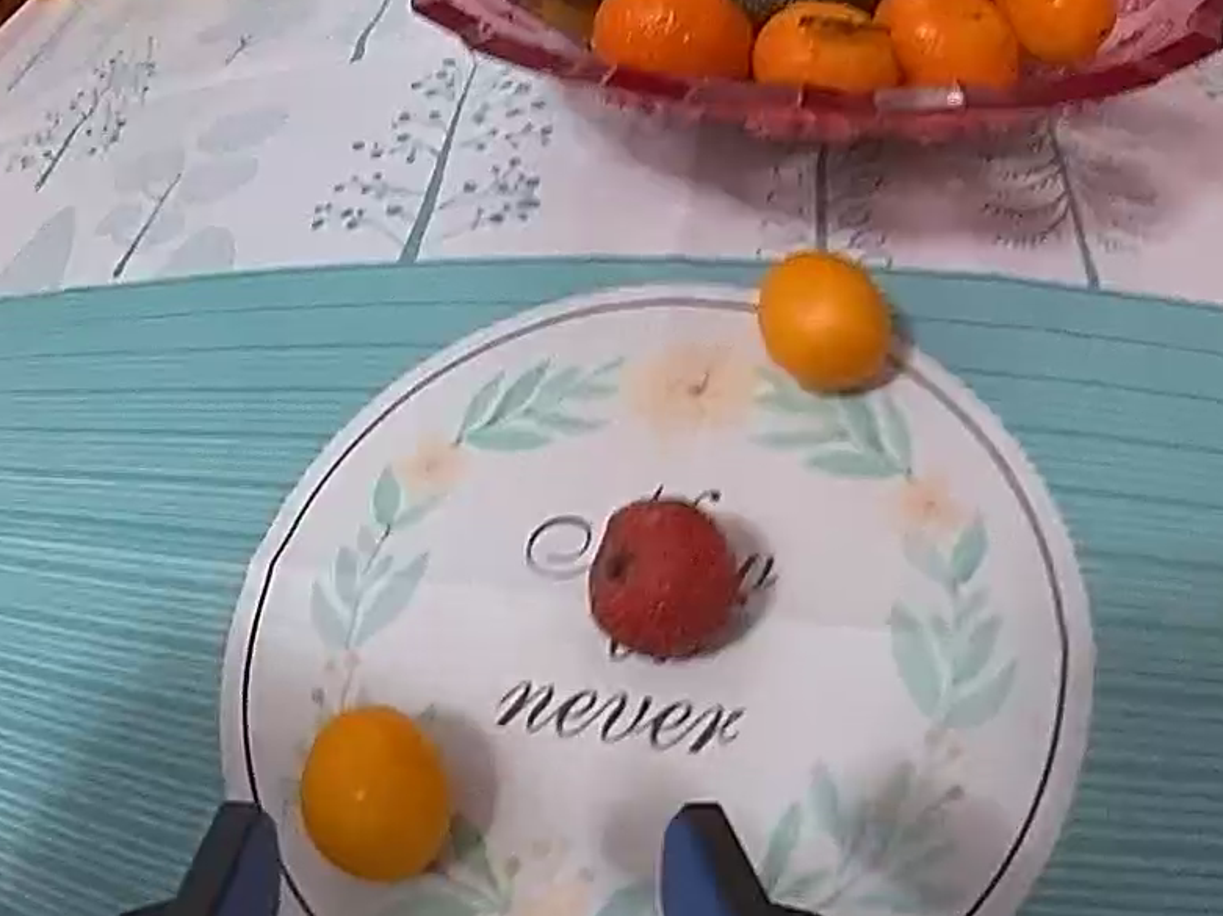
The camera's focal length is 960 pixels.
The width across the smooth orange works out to 0.03 meters.
